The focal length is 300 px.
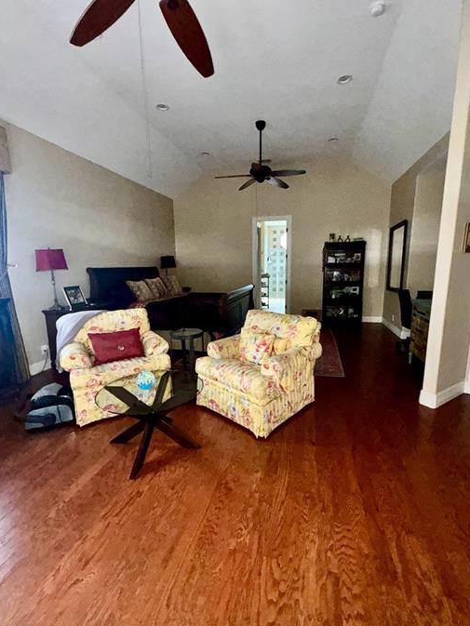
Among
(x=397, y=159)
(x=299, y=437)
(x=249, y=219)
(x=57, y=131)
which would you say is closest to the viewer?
(x=299, y=437)

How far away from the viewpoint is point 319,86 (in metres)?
3.62

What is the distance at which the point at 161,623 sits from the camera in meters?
1.17

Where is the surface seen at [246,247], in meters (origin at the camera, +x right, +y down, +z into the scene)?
(0.28, -1.57, 7.19)

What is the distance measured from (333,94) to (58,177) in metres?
3.77

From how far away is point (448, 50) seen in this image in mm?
2676

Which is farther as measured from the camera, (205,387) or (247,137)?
(247,137)

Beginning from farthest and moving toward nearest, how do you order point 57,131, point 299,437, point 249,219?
point 249,219, point 57,131, point 299,437

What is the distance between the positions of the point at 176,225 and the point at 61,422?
19.3 ft

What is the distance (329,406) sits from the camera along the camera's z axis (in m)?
2.84

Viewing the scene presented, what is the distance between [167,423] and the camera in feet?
7.71

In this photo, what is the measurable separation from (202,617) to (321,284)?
637 centimetres

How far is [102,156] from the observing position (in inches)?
185

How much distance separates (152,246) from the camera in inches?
257

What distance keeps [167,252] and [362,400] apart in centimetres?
565

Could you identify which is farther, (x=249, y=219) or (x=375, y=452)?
(x=249, y=219)

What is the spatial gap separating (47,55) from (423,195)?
510 centimetres

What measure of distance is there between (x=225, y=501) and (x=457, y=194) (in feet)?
9.40

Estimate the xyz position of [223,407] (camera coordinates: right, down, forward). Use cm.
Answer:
(-9, 83, 260)

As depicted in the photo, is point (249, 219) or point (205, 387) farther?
point (249, 219)

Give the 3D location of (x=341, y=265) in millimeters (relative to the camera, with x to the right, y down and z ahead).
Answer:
(2298, -1022, 6377)

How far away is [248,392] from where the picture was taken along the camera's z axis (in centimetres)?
230

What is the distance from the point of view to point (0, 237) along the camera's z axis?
10.8ft
